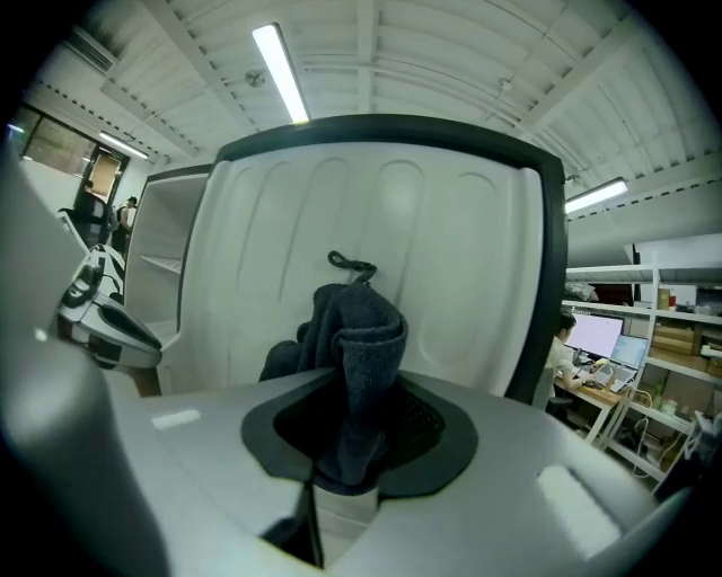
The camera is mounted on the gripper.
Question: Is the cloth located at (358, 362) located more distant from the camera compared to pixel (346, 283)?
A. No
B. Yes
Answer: A

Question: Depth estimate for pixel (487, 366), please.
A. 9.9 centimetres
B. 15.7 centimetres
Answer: A

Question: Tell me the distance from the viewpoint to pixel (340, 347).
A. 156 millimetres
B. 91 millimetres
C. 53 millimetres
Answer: B

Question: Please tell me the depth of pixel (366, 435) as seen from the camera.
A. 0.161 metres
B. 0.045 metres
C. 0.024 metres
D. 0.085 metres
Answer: D

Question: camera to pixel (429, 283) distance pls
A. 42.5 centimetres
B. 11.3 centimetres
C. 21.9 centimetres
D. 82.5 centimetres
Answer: B

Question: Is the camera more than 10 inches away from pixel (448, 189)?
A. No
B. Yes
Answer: A

